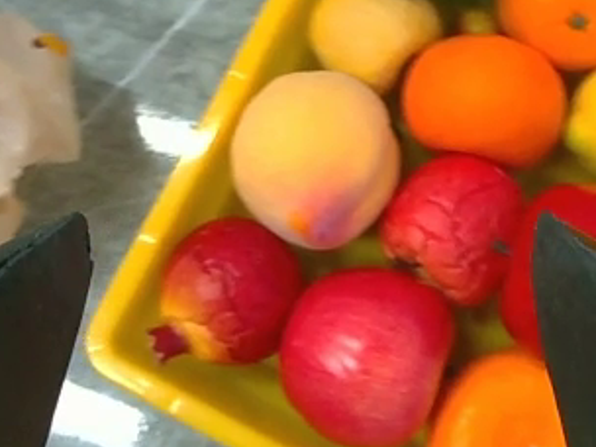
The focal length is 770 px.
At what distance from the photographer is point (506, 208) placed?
1.112 ft

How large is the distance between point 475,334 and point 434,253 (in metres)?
0.059

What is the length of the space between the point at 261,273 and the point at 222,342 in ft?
0.111

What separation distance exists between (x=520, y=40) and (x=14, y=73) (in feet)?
0.748

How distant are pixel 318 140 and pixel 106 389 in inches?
6.99

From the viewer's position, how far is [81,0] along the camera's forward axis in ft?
1.411

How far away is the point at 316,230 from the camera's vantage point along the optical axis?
0.334 metres

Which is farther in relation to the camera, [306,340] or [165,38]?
[165,38]

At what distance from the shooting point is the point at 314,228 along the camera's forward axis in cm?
33.4

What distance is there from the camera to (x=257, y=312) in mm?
342

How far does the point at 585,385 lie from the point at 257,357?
0.248 metres

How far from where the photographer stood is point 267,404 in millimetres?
365

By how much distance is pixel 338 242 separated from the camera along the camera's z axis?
34.4cm

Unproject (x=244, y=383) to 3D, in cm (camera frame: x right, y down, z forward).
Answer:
(-2.5, 7.3, 36.9)

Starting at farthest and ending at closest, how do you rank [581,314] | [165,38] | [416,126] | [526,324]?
[165,38]
[416,126]
[526,324]
[581,314]

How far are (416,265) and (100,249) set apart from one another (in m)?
0.172

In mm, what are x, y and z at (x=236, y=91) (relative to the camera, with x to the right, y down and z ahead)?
(-28, -61, 352)

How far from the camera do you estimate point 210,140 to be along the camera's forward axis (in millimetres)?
353

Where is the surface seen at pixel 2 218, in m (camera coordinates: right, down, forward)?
(-0.136, -0.003, 0.362)

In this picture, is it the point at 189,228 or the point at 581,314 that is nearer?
the point at 581,314

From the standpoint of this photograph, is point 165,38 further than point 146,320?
Yes

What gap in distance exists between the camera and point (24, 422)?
12.6 cm

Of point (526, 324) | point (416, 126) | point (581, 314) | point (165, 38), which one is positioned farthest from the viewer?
point (165, 38)
